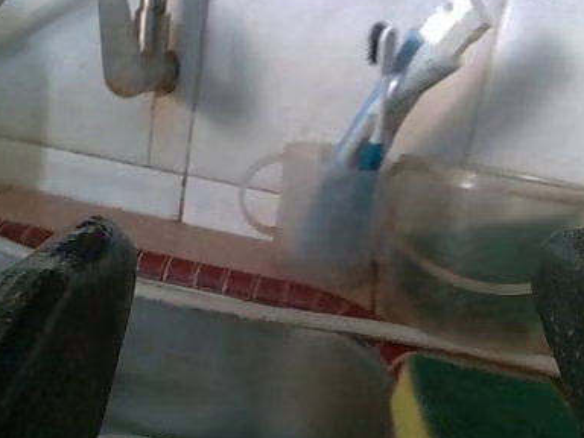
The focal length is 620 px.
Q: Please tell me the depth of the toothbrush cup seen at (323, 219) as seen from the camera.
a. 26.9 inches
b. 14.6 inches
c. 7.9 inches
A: b
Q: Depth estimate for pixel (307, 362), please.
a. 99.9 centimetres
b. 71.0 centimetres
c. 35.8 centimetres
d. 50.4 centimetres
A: c
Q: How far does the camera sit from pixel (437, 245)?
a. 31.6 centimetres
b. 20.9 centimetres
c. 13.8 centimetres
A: a
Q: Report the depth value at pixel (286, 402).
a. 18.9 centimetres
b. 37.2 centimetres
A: b
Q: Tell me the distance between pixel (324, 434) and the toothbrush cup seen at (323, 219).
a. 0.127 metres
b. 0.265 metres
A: a
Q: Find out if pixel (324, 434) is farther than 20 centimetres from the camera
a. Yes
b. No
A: a
